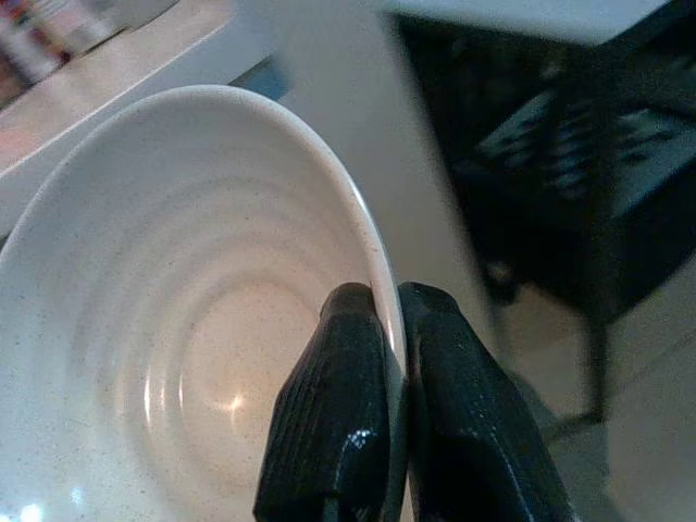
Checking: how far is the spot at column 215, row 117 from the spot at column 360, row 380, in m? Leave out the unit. 0.088
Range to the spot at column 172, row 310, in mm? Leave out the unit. 158
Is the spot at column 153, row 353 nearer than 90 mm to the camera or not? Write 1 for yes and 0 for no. 0
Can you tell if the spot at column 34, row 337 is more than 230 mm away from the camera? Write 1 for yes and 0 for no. 0
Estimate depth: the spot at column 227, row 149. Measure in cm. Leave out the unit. 12.8
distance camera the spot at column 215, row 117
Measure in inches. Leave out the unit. 4.7
